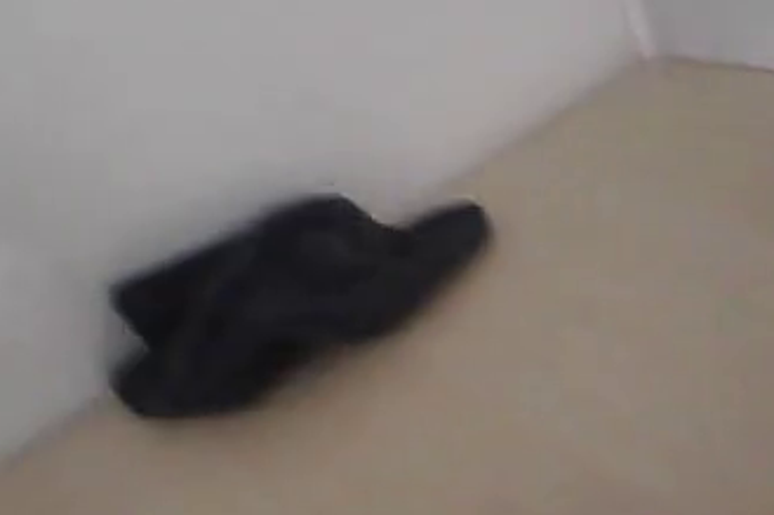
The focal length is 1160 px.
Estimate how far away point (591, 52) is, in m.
0.701
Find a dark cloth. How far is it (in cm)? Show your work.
Location: (288, 292)
Edge pixels: (109, 379), (477, 205)
Apparent size = √((477 − 109)² + (379 − 205)²) = 407 px
Actual size ≈ 22.2 cm
Depth = focal length × actual size ÷ apparent size = 1160 × 22.2 ÷ 407 = 63.3 cm
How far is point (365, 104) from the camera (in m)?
0.647
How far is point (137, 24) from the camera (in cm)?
57.1
